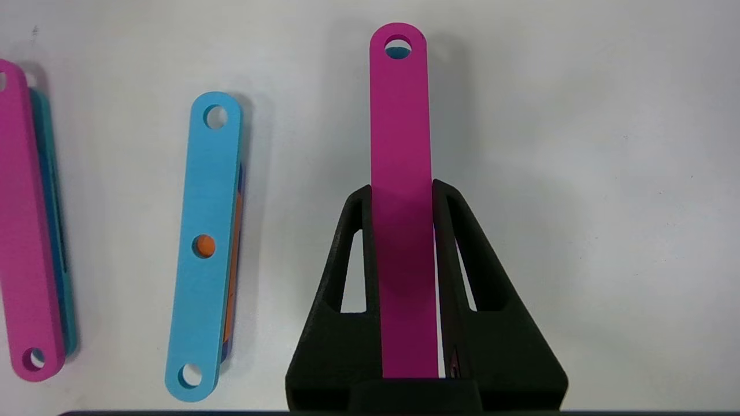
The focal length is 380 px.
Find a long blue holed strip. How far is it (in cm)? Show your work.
Position in the image: (201, 327)
Opposite edges: (180, 244), (237, 250)
Apparent size = √((237 - 180)² + (250 - 244)²) = 57 px
Physical size ≈ 2.1 cm
Distance from the camera = focal length × physical size / apparent size = 380 × 2.1 / 57 = 14.0 cm
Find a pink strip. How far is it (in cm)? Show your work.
Position in the image: (399, 82)
Opposite edges: (371, 201), (431, 199)
Apparent size = √((431 - 371)² + (201 - 199)²) = 60 px
Physical size ≈ 2.0 cm
Distance from the camera = focal length × physical size / apparent size = 380 × 2.0 / 60 = 12.7 cm
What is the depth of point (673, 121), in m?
0.145
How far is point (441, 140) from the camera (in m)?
0.151
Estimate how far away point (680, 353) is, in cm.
14.4
